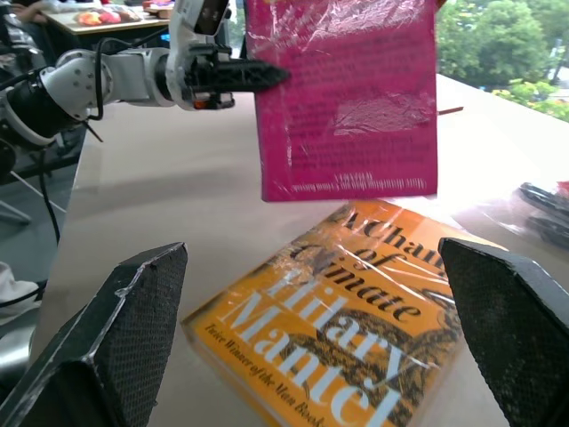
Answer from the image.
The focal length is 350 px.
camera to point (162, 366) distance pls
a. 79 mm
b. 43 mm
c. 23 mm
a.

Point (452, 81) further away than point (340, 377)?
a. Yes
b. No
a.

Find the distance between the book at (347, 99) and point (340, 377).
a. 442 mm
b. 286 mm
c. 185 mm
c.

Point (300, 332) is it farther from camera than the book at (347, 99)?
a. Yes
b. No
b.

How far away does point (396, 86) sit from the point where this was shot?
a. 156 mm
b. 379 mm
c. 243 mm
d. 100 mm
c.

